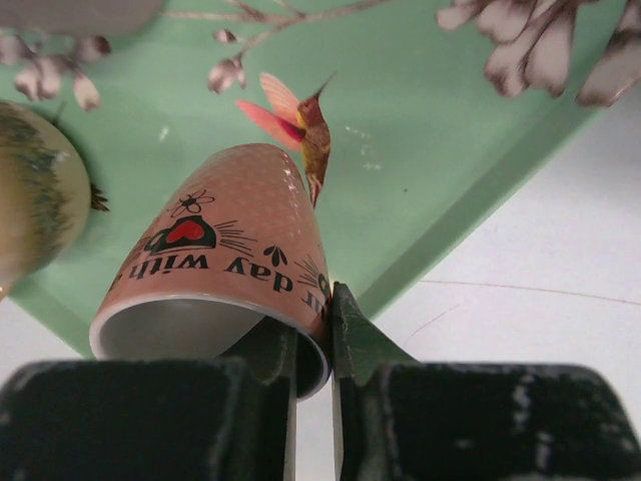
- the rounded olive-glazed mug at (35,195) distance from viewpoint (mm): 190
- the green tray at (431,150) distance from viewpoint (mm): 186
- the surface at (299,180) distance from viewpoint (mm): 153
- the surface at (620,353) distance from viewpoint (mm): 204
